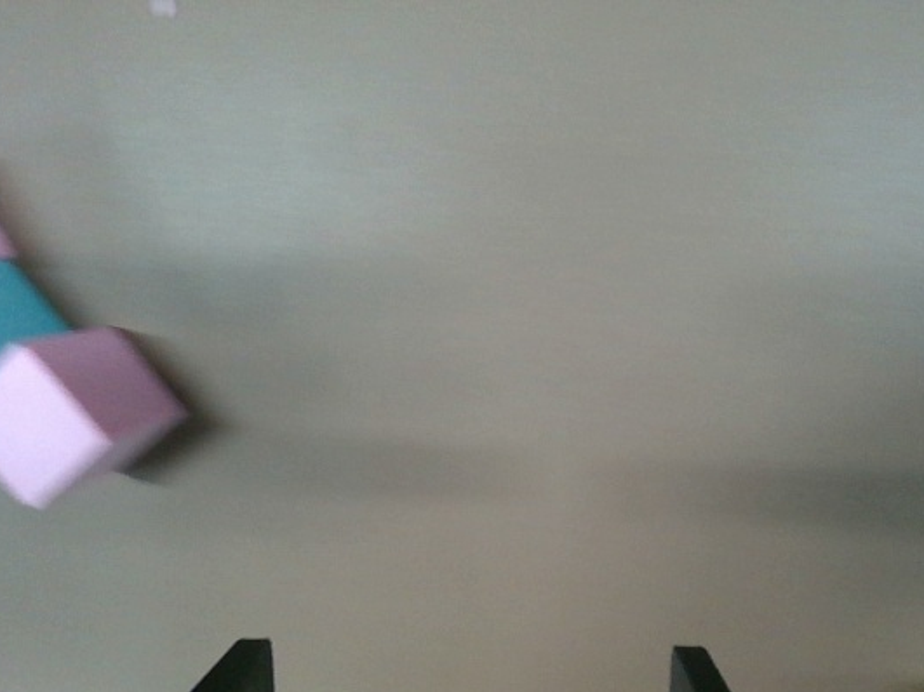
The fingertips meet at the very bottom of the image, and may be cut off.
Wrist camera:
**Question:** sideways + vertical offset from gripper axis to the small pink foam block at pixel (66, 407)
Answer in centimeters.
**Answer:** It's 19.9 centimeters left and 5.7 centimeters up in the gripper's frame.

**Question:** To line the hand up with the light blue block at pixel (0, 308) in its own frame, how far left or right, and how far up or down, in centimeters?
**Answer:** To line the gripper up with the light blue block at pixel (0, 308) in its own frame, it should move 25.3 centimeters left and 10.6 centimeters up.

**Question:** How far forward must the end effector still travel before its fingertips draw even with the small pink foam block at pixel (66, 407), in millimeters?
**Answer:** About 153 millimeters.

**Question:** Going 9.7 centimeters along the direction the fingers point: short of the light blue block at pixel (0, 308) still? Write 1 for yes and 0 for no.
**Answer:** 1

